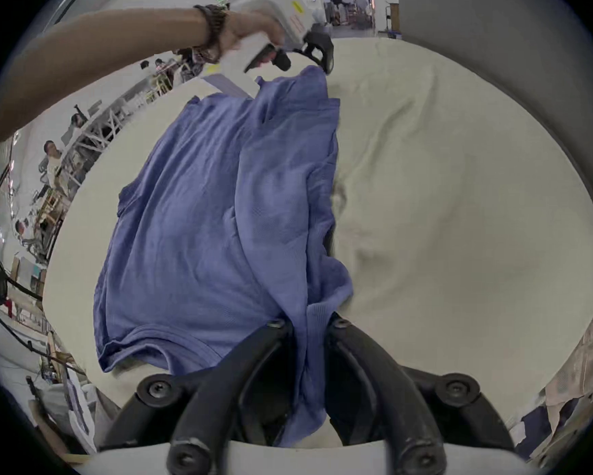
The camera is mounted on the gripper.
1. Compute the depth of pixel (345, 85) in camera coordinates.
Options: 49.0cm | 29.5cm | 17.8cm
29.5cm
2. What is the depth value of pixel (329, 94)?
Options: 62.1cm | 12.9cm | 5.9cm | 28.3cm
28.3cm
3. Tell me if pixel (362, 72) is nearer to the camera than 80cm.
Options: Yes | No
Yes
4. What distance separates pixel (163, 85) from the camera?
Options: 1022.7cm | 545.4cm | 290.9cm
290.9cm
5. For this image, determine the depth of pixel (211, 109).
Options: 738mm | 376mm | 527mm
376mm
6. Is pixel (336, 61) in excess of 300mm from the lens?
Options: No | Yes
Yes
